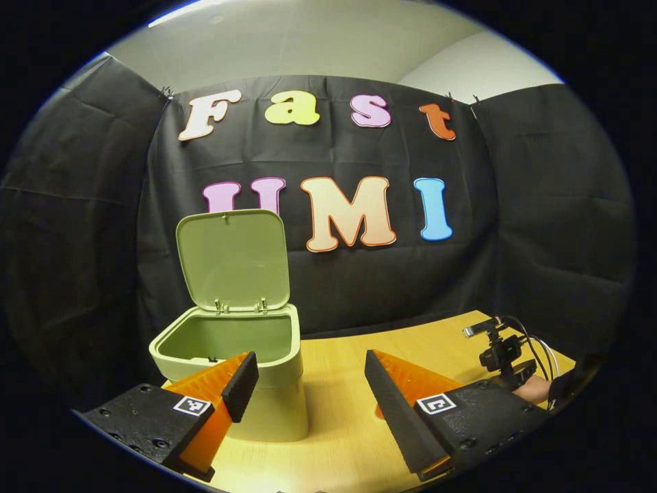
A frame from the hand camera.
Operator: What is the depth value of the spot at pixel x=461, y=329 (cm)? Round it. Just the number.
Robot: 60
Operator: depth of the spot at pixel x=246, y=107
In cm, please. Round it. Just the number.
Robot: 68
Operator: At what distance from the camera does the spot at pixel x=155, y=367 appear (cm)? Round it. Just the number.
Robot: 55
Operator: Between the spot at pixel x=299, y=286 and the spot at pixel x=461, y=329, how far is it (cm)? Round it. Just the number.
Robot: 61
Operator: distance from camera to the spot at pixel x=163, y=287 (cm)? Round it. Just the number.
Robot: 67
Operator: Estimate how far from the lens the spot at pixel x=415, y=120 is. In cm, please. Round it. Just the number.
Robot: 77
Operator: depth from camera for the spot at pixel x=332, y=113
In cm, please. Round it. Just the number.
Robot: 75
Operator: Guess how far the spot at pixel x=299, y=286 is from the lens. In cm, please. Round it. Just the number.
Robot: 74
